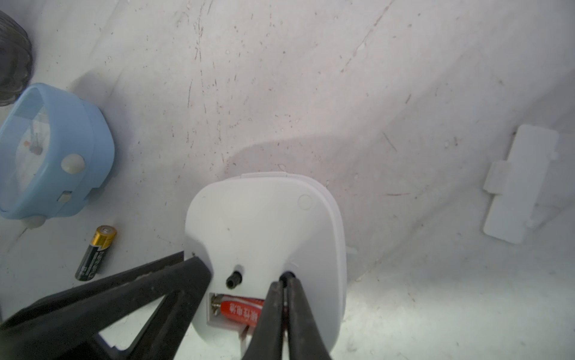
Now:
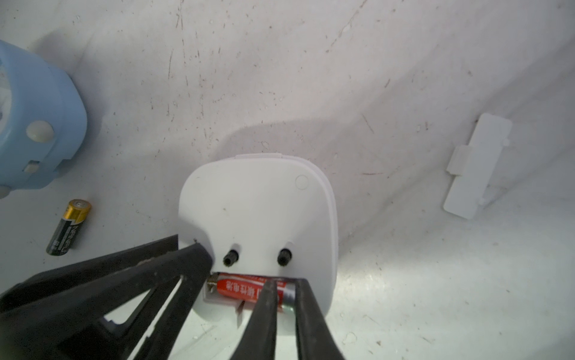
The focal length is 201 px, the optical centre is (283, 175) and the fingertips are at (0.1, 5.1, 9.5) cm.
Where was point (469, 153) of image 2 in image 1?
[509, 169]
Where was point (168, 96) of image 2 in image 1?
[187, 124]
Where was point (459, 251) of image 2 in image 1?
[508, 281]
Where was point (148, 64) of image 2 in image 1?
[169, 95]
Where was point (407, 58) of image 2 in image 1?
[428, 71]
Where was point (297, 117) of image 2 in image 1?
[313, 138]
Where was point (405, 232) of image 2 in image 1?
[439, 259]
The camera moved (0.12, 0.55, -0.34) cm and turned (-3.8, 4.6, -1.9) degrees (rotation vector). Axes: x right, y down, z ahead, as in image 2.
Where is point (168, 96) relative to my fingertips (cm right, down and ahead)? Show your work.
In image 1: (187, 124)
Lens distortion: small
With the camera's turn undone = (187, 124) rotated by (3.8, -4.6, 1.9) degrees = (166, 103)
Disparity in y = 103 - 96 = 7 px, too small to triangulate
Estimated depth ≈ 16.0 cm
Right of the camera ≈ -9.2 cm
Down from the camera ≈ -5.9 cm
From the fingertips = (right, down, depth) - fingertips = (-9.2, -5.9, 16.0) - (0.1, 5.1, 9.5) = (-9.3, -11.0, 6.5) cm
Between the fingers? no
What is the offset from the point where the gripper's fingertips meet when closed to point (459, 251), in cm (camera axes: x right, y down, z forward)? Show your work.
In image 1: (508, 281)
Lens distortion: small
With the camera's turn undone = (508, 281) rotated by (3.8, -4.6, 1.9) degrees = (466, 263)
Disparity in y = 263 - 251 = 12 px
Pixels from centre = 263 - 175 = 88 px
Depth = (focal length × move down - pixels from centre × move ahead) / disparity = (201 × 0.55 - 88 × (-0.34)) / 12 = (110.55 - (-29.92)) / 12 = 140.47 / 12 = 11.7 cm
Right of the camera ≈ 10.2 cm
Down from the camera ≈ 4.1 cm
From the fingertips = (right, down, depth) - fingertips = (10.2, 4.1, 11.7) - (0.1, 5.1, 9.5) = (10.1, -1.0, 2.2) cm
Between the fingers? no
